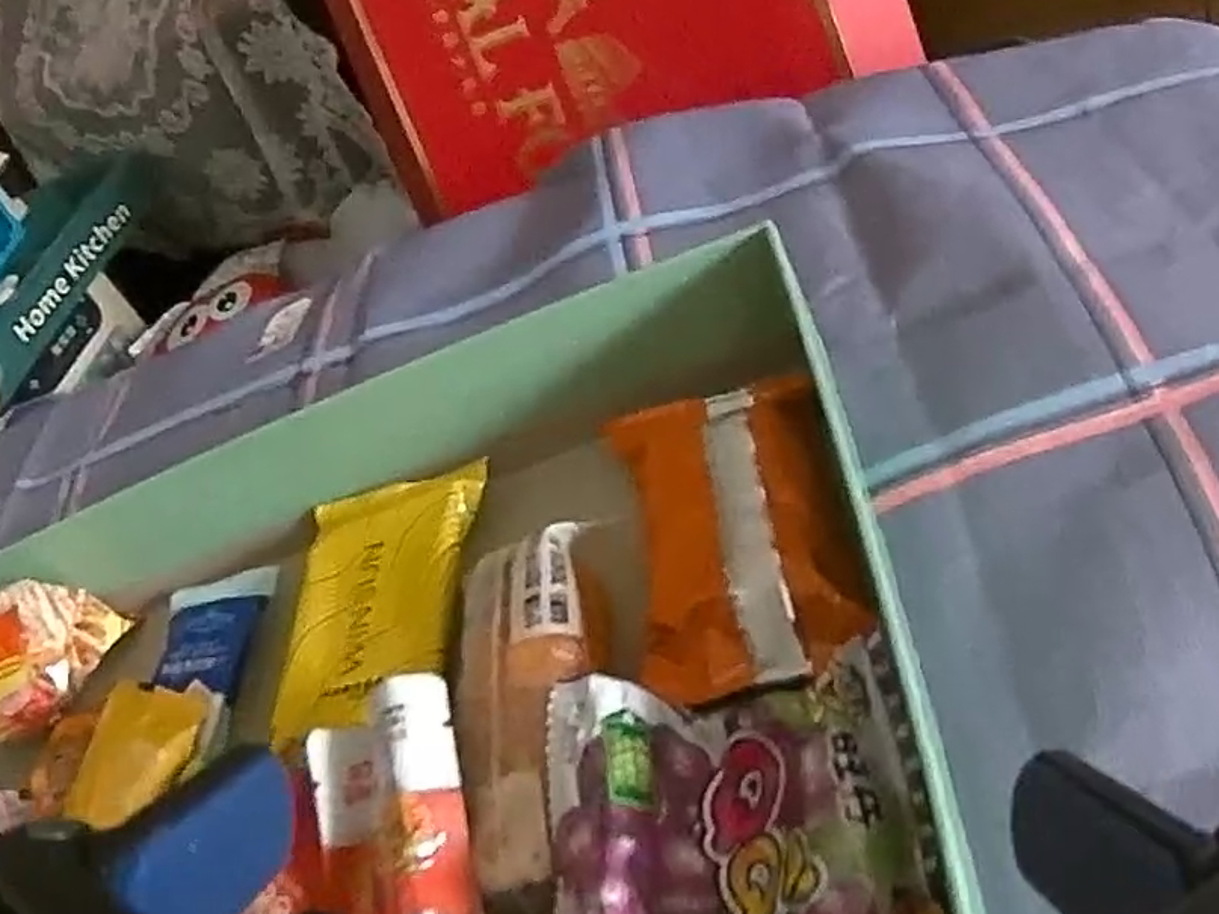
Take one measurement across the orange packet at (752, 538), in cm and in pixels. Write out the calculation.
Physical span ≈ 5.7 cm
Opposite edges: (647, 563), (849, 515)
Span in pixels = sqrt((849 - 647)^2 + (563 - 515)^2) = 208 px
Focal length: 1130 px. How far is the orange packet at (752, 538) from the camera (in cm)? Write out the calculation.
Distance from the camera = focal length * physical span / span in pixels = 1130 * 5.7 / 208 = 31.0 cm
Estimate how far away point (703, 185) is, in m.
0.463
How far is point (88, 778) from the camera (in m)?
0.341
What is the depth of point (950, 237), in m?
0.382
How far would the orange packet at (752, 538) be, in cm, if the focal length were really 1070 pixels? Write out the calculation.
Distance from the camera = focal length * physical span / span in pixels = 1070 * 5.7 / 208 = 29.3 cm
